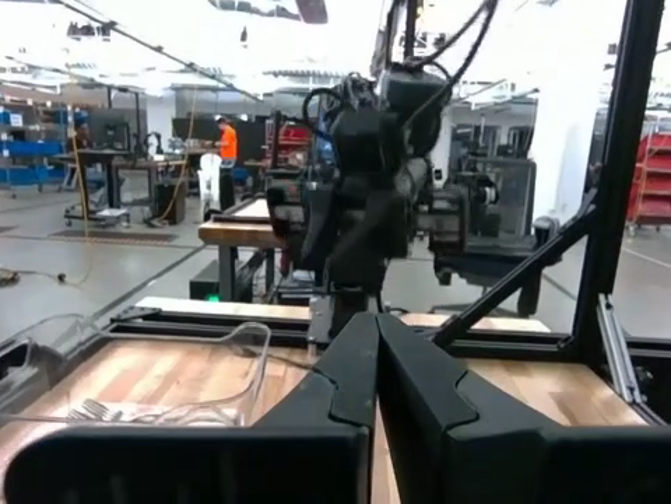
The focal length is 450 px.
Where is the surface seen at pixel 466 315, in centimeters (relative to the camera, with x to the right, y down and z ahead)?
(19.8, 9.7, 68.6)

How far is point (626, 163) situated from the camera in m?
0.615

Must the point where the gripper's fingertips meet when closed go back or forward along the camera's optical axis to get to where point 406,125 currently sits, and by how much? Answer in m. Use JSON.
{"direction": "forward", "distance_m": 0.288}

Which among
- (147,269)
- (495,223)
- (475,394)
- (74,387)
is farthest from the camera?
(147,269)

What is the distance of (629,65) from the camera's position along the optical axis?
23.19 inches

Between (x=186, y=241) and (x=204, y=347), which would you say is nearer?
(x=204, y=347)

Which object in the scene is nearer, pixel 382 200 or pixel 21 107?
pixel 382 200

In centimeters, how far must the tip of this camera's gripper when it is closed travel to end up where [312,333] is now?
60.6

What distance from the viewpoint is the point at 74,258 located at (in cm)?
423.1

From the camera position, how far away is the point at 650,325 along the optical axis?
2.982 metres

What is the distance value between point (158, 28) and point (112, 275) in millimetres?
2812

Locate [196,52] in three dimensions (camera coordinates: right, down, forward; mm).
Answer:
(-1520, -2177, 4942)

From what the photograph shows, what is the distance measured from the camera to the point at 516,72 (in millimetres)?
4733

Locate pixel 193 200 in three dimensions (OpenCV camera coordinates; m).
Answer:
(-1.758, -0.632, 5.616)

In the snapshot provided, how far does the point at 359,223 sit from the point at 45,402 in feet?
1.431

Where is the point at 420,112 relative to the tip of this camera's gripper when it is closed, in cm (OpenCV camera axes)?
(6.5, -14.3, 29.3)

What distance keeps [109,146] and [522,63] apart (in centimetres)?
459.0

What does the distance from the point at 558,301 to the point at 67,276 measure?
12.937 ft

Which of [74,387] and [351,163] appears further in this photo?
[74,387]

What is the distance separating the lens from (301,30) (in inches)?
192.43

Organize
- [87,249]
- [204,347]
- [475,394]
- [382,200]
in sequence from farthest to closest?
1. [87,249]
2. [204,347]
3. [382,200]
4. [475,394]

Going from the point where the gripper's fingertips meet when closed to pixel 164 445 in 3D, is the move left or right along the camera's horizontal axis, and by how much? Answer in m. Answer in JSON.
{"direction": "left", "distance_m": 0.023}

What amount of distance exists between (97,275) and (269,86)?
2.715 metres

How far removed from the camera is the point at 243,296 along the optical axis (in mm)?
2131

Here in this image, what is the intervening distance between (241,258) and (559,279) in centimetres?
274.5

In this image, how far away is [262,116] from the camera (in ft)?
16.889

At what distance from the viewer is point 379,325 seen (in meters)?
0.097
